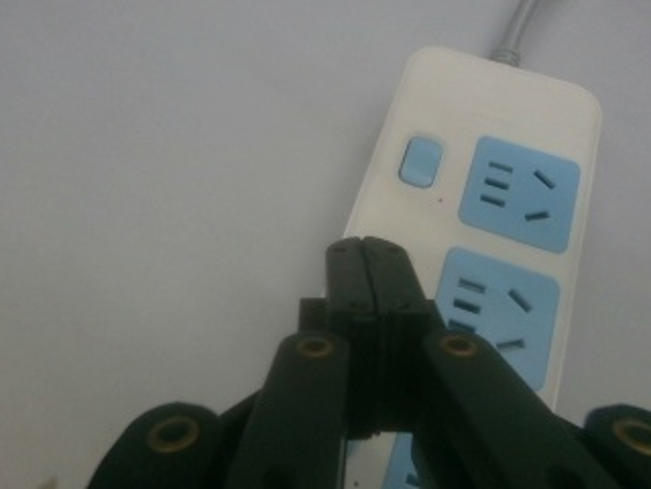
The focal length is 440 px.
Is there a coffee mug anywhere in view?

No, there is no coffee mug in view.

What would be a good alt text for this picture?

Black gripper above a white and blue power strip

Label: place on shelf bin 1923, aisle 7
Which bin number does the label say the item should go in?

The label says it should go in bin 1923.

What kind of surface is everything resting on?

A plain, light grey surface.

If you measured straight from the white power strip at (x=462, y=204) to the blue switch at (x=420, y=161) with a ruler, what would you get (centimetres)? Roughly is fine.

2

